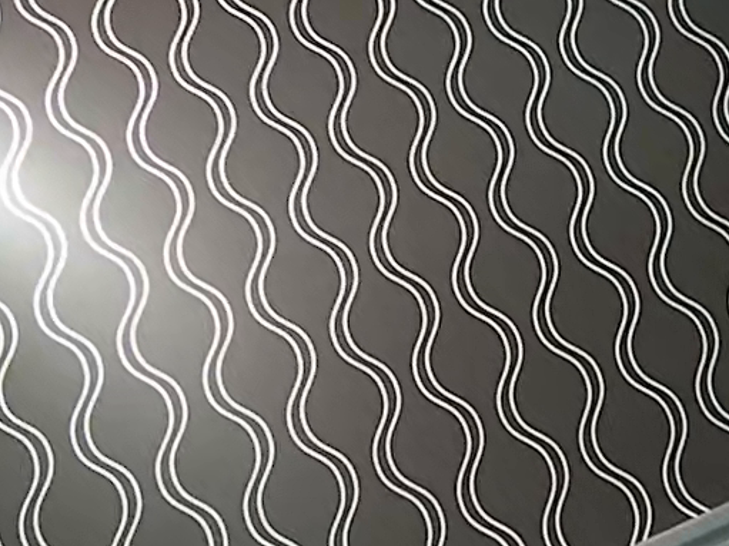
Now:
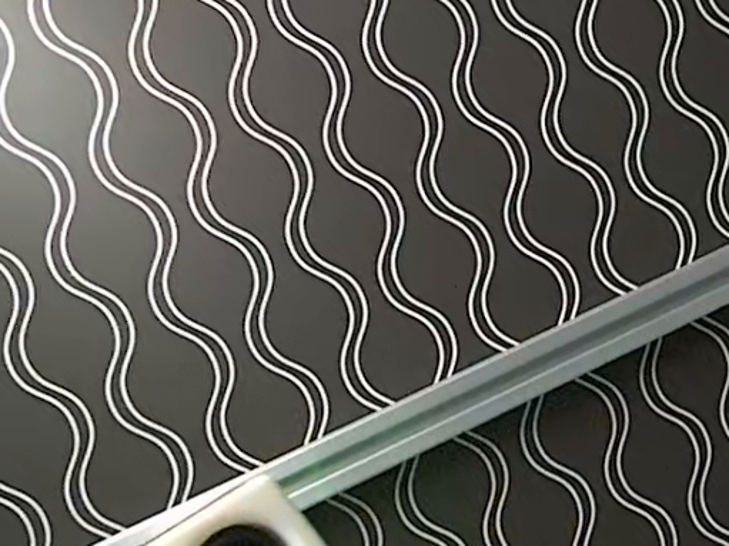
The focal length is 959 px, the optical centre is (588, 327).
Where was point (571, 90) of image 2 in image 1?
[644, 320]
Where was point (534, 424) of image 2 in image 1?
out of view
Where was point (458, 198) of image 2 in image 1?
[536, 422]
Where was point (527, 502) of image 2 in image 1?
out of view
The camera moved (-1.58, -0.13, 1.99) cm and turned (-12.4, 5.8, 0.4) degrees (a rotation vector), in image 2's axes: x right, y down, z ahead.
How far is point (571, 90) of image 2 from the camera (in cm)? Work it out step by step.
Match in image 1: (644, 320)
Lens distortion: small, but non-square pixels can throw off triangulation
Depth ≈ 59.1 cm
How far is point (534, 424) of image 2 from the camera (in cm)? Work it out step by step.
Match in image 1: out of view, so can't triangulate
Depth ≈ 58.5 cm
